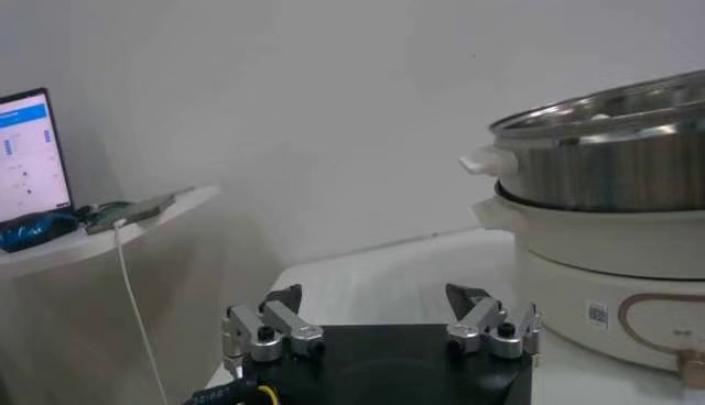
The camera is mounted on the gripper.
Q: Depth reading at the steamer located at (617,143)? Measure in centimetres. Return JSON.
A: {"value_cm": 26.2}
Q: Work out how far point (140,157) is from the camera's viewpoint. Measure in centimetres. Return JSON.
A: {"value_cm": 75.7}
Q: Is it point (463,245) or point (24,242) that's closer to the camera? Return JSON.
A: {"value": "point (24,242)"}
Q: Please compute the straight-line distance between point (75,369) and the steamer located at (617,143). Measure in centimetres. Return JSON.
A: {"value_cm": 122.3}
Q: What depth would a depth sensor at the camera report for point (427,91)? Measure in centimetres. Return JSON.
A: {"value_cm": 67.8}
